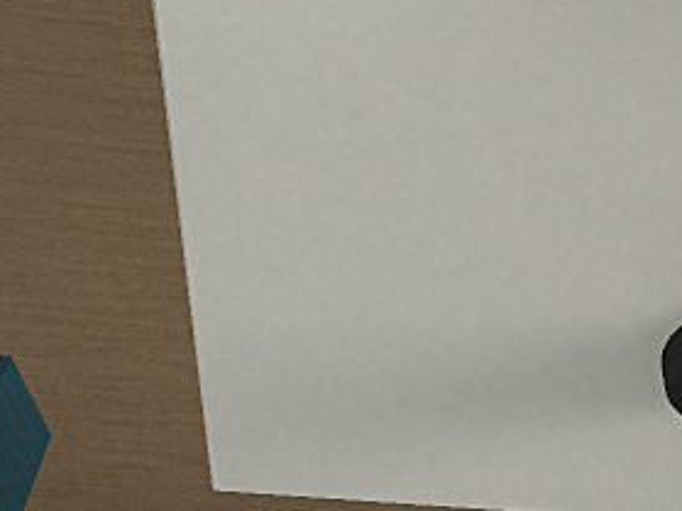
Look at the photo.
> Camera-to-pixel (646, 292) range, in centimetres? Round it.
48 cm
> With pixel (333, 250) as zero, what's the depth of pixel (563, 504), in centimetres? Round it.
14 cm
> Does pixel (328, 79) fall at a range of less than 80 cm from the camera? (yes/no)
yes
